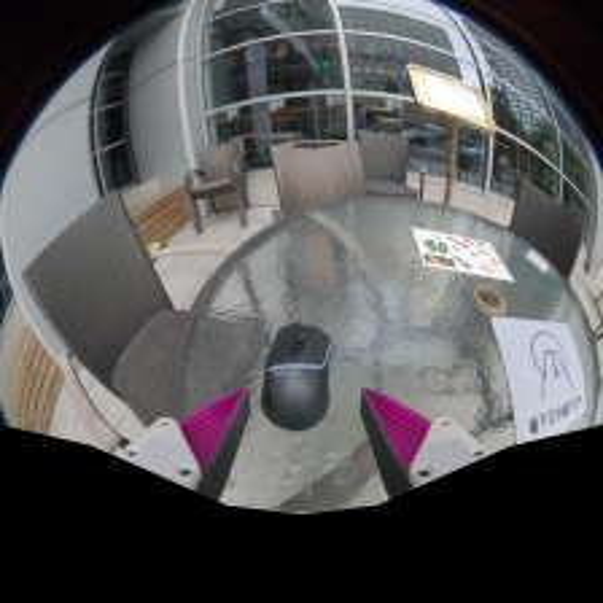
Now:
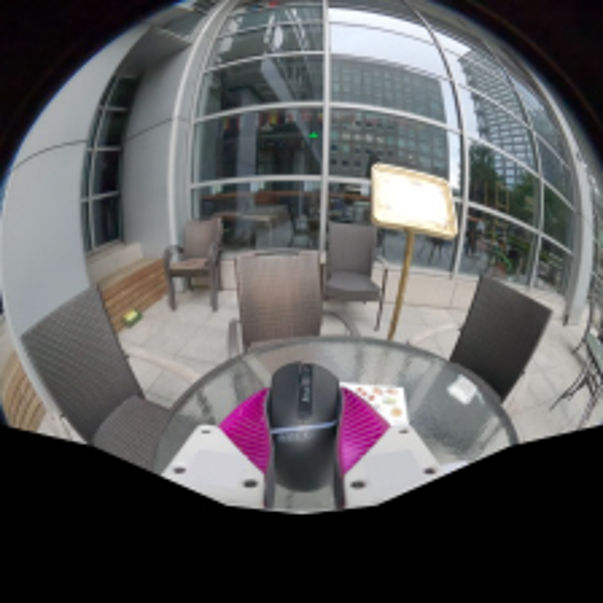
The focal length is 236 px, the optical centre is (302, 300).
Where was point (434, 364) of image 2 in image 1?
[504, 235]
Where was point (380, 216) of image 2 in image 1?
[425, 102]
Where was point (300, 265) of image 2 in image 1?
[341, 154]
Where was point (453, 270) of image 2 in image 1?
[485, 188]
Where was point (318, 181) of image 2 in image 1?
[342, 95]
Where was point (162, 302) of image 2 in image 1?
[187, 229]
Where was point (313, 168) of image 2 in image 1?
[334, 84]
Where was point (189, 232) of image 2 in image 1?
[209, 156]
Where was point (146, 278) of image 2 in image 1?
[167, 208]
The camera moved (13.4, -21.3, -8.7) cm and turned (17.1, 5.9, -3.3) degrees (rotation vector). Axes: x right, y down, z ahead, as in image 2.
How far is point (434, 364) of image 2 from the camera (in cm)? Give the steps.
In image 1: (504, 235)
Lens distortion: too large to triangulate
Estimated depth ≈ 64.7 cm
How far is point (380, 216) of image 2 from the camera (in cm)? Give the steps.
In image 1: (425, 102)
Lens distortion: too large to triangulate
Estimated depth ≈ 92.5 cm
